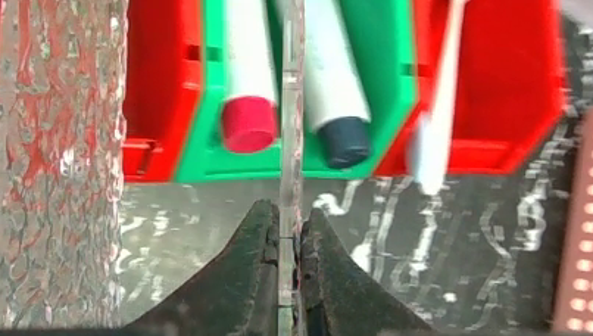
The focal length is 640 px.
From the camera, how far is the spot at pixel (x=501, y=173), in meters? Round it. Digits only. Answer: 0.43
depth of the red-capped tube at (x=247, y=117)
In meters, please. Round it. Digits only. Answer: 0.31
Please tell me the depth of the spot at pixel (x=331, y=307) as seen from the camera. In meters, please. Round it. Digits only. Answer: 0.09
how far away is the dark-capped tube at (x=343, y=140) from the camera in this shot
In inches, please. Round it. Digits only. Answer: 13
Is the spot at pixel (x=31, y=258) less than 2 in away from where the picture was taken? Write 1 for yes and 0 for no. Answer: 0
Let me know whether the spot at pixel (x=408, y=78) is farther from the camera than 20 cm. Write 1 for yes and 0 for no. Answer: 1
